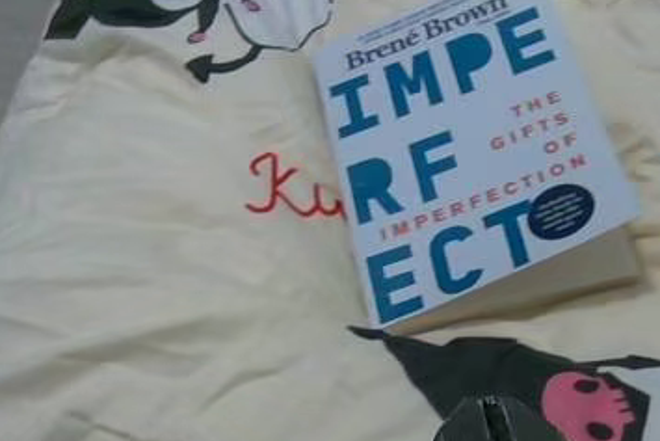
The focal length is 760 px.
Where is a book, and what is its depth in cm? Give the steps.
Pixel: (469, 136)
Endpoints: (340, 174), (596, 114)
Size in the image = √((596 − 340)² + (174 − 114)²) = 263 px
Physical size ≈ 13.9 cm
Depth = focal length × physical size ÷ size in the image = 760 × 13.9 ÷ 263 = 40.2 cm
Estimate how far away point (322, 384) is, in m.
0.326
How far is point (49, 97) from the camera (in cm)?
47.3
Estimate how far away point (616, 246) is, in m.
0.368
